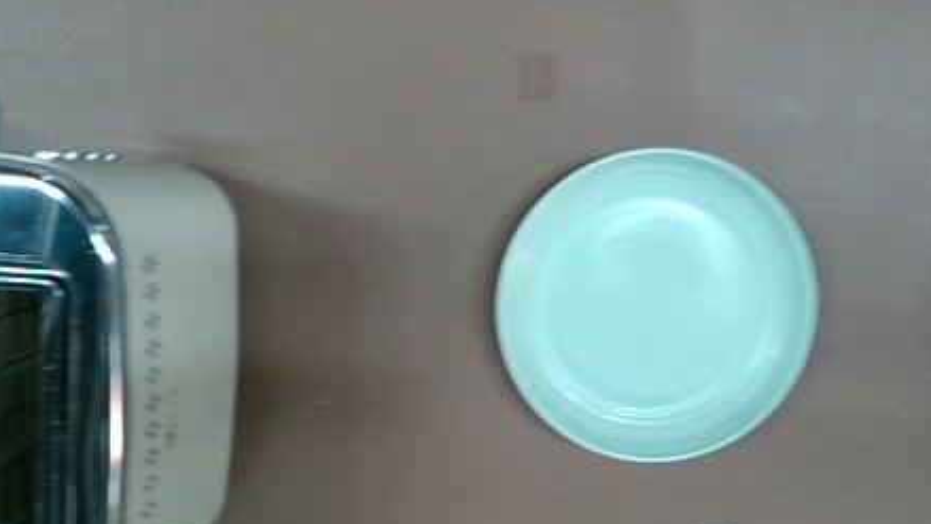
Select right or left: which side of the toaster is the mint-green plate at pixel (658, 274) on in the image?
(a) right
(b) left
a
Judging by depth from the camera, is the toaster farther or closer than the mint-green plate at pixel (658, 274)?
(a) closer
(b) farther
a
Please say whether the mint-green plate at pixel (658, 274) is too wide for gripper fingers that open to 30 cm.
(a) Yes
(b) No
b
